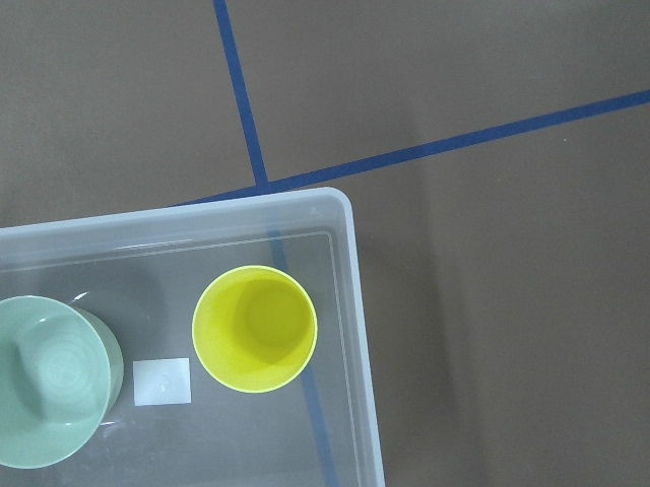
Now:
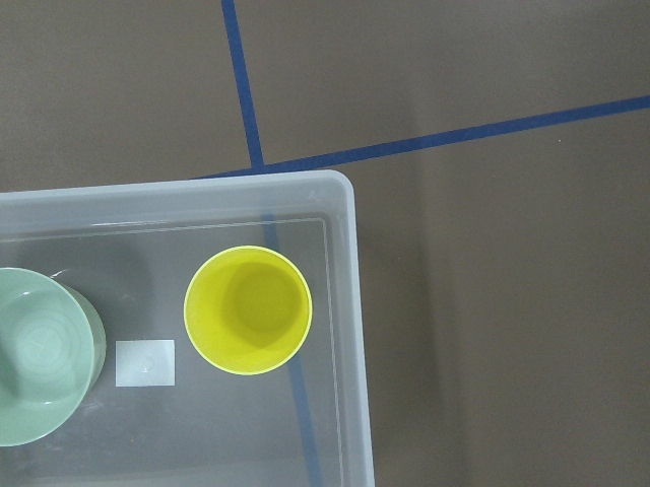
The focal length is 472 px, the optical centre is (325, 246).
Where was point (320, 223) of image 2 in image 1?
[326, 236]
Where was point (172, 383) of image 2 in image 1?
[188, 400]
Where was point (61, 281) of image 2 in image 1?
[77, 306]
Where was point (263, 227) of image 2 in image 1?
[270, 243]
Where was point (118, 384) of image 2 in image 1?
[137, 403]
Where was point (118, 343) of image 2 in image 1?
[135, 363]
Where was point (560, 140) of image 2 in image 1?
[564, 139]
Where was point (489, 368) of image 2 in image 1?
[503, 374]
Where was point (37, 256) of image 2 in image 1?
[54, 282]
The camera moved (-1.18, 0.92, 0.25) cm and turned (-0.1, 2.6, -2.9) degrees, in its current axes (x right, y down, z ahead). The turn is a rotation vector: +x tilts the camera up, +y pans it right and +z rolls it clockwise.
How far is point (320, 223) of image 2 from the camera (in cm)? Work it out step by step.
Same point in image 1: (326, 236)
Lens distortion: small
Corrected for the turn = (326, 236) rotated by (0.1, -2.6, 2.9) degrees = (305, 235)
Shift in x = 305 − 320 = -15 px
Pixels from centre = 305 − 325 = -20 px
Depth = (focal length × move right − pixels from centre × move ahead) ÷ shift = (472 × (-1.18) − (-20) × 0.25) ÷ (-15) = (-556.96 − (-5)) ÷ (-15) = -551.96 ÷ (-15) = 36.8 cm
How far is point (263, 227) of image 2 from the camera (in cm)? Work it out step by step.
Same point in image 1: (270, 243)
Lens distortion: small
Corrected for the turn = (270, 243) rotated by (0.1, -2.6, 2.9) degrees = (248, 239)
Shift in x = 248 − 263 = -15 px
Pixels from centre = 248 − 325 = -77 px
Depth = (focal length × move right − pixels from centre × move ahead) ÷ shift = (472 × (-1.18) − (-77) × 0.25) ÷ (-15) = (-556.96 − (-19.25)) ÷ (-15) = -537.71 ÷ (-15) = 35.8 cm
